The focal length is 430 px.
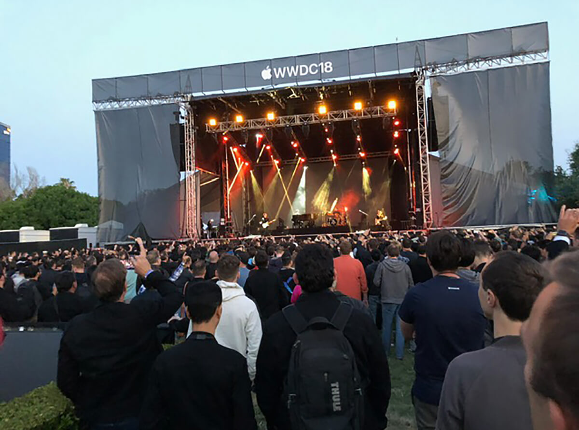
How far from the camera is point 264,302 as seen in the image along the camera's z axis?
4.79m

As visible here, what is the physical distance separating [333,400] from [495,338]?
0.73 meters

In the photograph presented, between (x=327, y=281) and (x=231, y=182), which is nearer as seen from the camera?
(x=327, y=281)

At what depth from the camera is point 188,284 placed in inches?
164

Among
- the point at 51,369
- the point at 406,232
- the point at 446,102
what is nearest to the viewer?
the point at 51,369

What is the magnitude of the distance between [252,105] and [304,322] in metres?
18.9

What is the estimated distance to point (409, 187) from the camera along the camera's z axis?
22750 millimetres

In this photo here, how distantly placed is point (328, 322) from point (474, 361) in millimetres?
661

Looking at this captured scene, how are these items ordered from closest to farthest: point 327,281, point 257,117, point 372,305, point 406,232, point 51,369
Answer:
point 327,281 < point 51,369 < point 372,305 < point 406,232 < point 257,117

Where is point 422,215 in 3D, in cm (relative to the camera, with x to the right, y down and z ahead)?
(556, 0, 1811)

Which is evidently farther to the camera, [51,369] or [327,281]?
[51,369]

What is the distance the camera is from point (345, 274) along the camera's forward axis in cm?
551

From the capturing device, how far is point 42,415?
2764mm

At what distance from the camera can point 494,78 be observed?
17359 mm

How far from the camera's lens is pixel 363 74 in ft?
55.8

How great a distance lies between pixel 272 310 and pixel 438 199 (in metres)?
16.0

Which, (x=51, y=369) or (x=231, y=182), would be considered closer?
(x=51, y=369)

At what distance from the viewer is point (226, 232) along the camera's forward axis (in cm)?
2241

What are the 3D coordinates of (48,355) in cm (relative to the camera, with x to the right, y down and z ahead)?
(-214, 125, 387)

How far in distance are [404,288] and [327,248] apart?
11.7ft

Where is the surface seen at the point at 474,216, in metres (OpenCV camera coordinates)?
(7.31, 0.08, 17.22)

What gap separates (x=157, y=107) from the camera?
19.3 metres

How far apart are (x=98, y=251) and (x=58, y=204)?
88.0 feet
